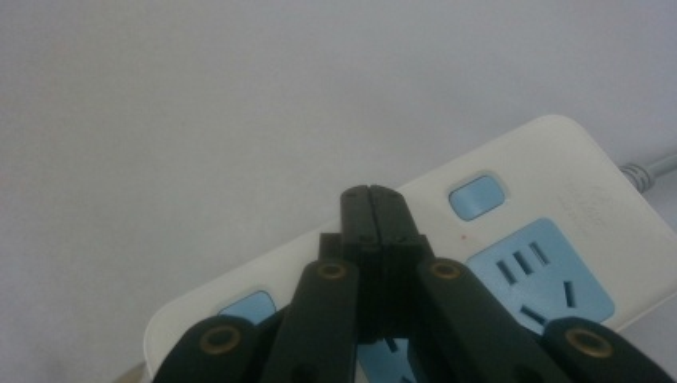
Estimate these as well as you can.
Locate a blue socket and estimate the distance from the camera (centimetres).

(543, 276), 10.7 centimeters

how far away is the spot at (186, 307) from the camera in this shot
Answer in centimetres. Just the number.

10.7

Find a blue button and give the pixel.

(478, 195)

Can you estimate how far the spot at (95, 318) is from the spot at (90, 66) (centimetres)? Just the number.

12.1

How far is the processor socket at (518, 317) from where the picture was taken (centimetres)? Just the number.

No processor socket visible.

